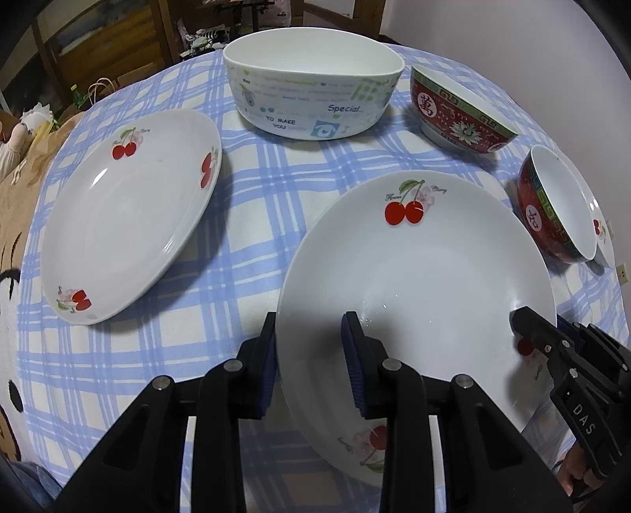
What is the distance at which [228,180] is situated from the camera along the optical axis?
15.7 cm

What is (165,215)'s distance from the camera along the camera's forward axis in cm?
14.7

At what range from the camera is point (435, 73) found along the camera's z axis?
0.560ft

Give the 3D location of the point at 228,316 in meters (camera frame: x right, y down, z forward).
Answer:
(-0.046, 0.033, 0.126)

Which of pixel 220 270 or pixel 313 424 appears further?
pixel 220 270

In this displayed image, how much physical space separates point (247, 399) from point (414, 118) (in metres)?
0.257

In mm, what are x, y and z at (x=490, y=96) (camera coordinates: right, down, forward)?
(297, -266, 252)

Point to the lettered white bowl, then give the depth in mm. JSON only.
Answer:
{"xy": [311, 99], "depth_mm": 130}

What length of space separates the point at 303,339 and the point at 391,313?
54 mm

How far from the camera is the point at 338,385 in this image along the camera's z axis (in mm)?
109

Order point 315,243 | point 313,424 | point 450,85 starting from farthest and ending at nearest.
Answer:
1. point 450,85
2. point 315,243
3. point 313,424

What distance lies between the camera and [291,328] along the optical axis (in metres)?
0.107

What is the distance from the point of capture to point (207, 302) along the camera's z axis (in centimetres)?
12.7

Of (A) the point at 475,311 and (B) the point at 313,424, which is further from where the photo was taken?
(A) the point at 475,311

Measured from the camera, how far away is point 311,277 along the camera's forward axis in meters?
0.118

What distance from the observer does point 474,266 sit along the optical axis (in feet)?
0.456

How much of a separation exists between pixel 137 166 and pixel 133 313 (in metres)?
0.133

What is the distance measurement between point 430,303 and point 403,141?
0.445ft
